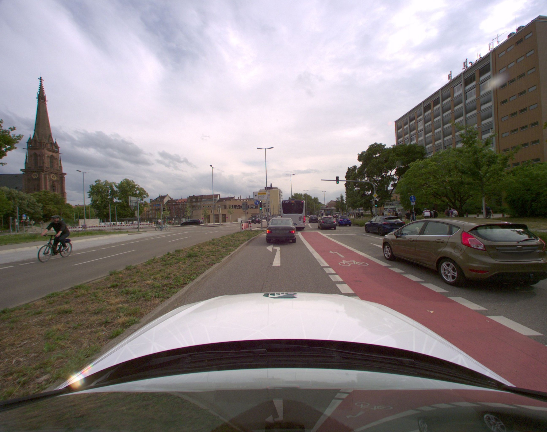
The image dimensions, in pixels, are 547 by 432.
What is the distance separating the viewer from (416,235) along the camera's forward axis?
5.59 meters

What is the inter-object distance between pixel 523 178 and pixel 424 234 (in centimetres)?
2193

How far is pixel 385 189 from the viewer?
50313mm

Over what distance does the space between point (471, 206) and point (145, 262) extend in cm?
5334

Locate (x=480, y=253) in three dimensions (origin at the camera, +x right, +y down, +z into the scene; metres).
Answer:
(3.81, 0.71, 3.84)

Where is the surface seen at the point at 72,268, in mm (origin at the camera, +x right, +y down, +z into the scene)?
(-6654, 1733, 6650)

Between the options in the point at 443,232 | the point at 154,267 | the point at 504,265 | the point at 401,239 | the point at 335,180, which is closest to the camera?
the point at 504,265

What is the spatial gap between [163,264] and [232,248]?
3.09 m

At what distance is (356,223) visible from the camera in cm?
2909

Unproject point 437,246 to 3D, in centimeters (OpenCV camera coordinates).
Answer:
(371, 73, 473)

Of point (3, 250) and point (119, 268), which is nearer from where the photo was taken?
point (119, 268)

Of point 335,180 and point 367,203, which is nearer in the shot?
point 335,180

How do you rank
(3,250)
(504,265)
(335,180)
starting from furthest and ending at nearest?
(335,180) → (3,250) → (504,265)

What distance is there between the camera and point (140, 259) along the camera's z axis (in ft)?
23.9

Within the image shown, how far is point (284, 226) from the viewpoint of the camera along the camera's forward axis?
10.6 metres

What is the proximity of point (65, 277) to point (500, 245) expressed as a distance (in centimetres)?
995

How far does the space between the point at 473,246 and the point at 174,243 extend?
12743 millimetres

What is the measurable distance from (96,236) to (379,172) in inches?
2111

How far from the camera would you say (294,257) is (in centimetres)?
748

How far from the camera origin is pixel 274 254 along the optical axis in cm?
814

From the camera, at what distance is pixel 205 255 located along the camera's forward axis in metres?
7.43

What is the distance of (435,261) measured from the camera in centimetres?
479

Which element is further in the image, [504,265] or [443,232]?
[443,232]
